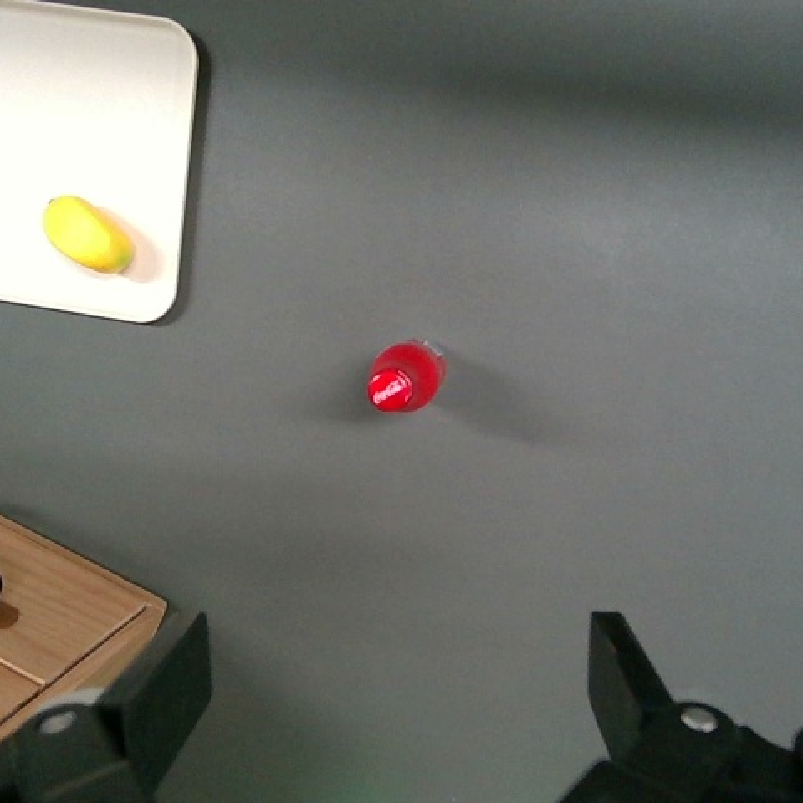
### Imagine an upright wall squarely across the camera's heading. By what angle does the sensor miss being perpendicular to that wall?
10 degrees.

